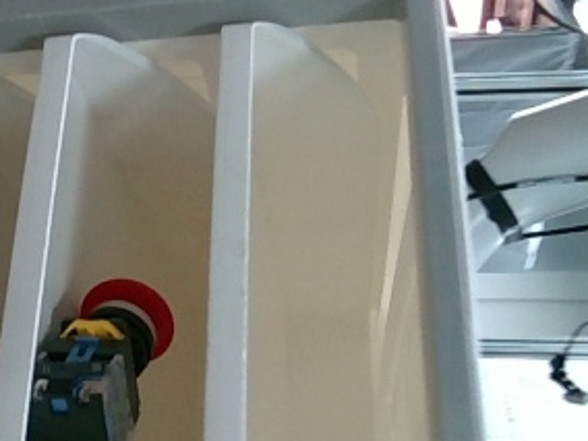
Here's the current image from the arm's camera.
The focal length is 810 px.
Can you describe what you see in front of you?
I see a pale bin or rack split into tall compartments by upright dividers. One compartment on the left holds a push-button switch, while the compartment to its right looks empty. Beyond the right edge there is a white curved object with black cables, and a bright background.
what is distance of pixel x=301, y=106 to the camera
327 millimeters from the camera.
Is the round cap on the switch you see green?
No, the cap is red.
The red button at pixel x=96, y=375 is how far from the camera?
Its depth is about 247 millimeters.
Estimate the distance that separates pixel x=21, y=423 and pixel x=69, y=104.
Roughly 120 millimeters.
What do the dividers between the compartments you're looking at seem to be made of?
Probably plastic.
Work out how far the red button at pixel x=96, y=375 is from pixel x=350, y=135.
It's about 157 millimeters.
